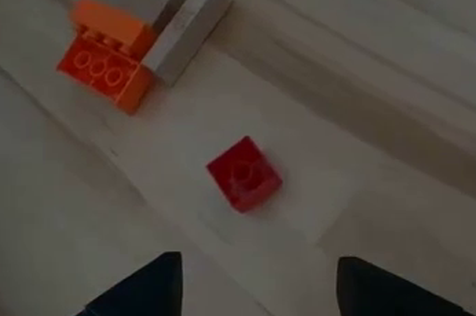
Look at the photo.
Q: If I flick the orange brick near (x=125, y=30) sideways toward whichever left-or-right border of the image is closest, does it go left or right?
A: left
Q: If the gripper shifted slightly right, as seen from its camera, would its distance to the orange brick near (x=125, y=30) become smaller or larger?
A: larger
